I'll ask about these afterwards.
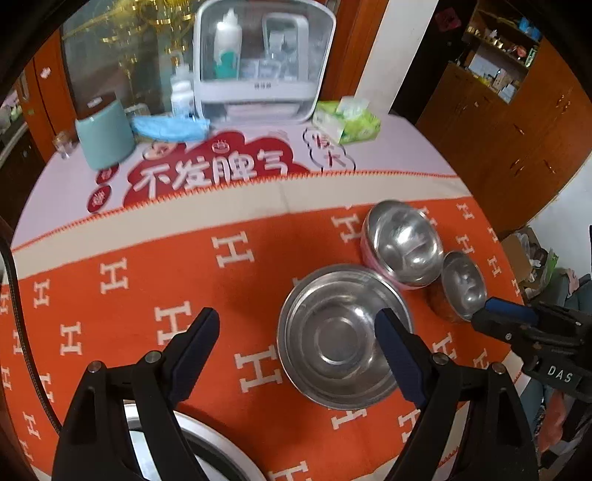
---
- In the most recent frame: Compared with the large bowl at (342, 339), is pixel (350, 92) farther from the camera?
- Yes.
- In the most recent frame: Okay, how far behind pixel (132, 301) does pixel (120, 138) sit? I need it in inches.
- 2.9 inches.
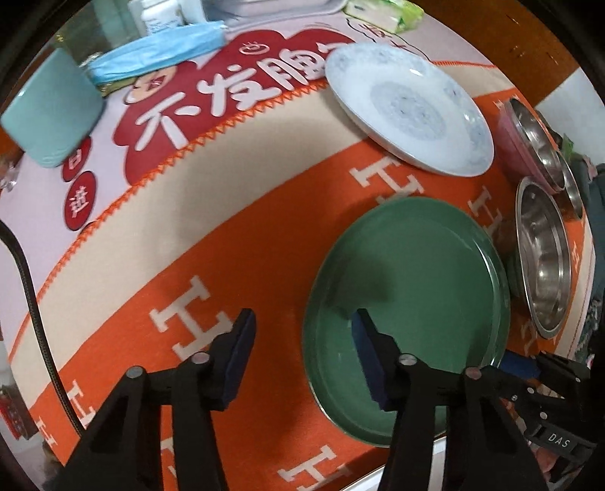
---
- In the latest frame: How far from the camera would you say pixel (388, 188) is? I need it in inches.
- 6.4 inches.
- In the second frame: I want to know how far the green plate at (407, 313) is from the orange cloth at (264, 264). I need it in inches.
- 4.0 inches.
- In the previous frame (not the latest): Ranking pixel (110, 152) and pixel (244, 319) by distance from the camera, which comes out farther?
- Pixel (110, 152).
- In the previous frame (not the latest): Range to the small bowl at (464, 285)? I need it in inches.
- 10.9 inches.
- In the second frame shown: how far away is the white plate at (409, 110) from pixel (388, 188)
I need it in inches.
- 3.9 inches.
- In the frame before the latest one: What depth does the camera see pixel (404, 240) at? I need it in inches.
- 11.4 inches.
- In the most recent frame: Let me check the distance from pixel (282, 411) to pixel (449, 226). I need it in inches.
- 7.0 inches.
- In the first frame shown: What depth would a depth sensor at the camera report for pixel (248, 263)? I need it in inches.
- 11.0 inches.
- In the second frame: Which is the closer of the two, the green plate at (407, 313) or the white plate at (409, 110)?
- The green plate.
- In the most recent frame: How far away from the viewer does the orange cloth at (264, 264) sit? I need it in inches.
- 5.7 inches.
